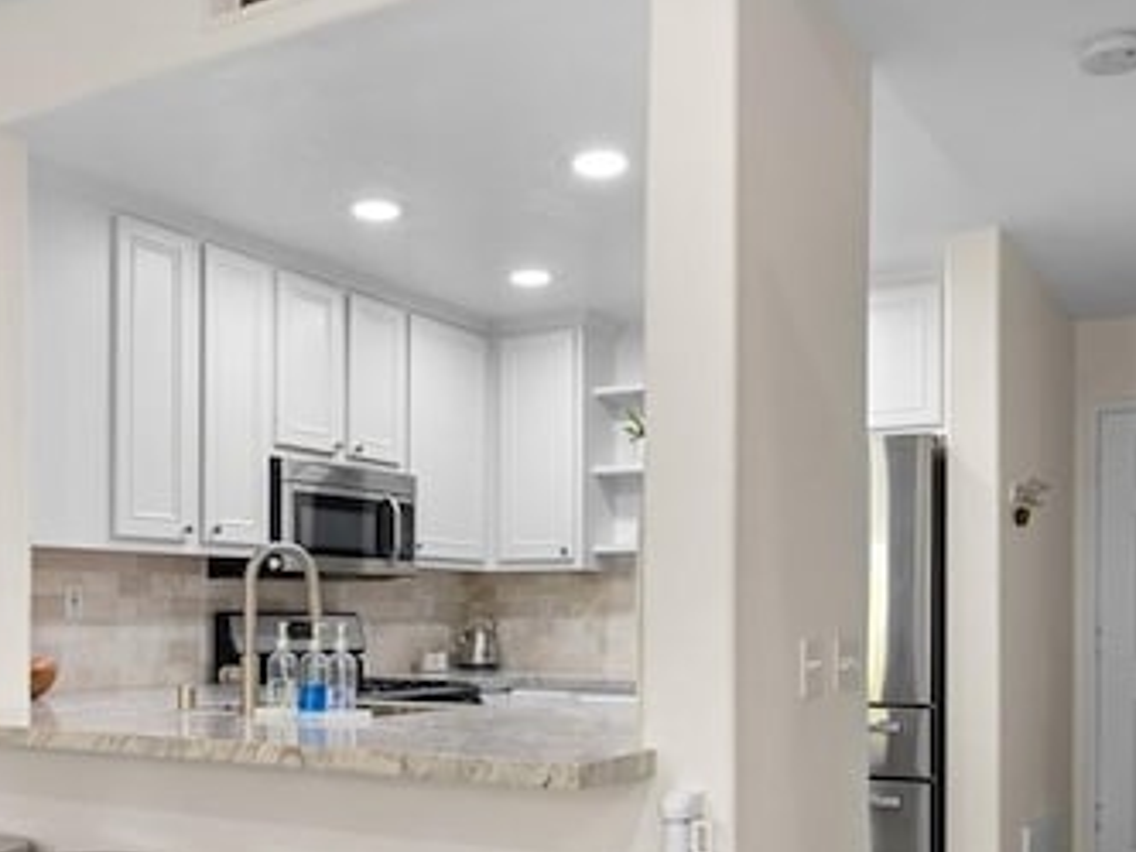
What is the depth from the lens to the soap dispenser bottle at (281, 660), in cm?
345.7
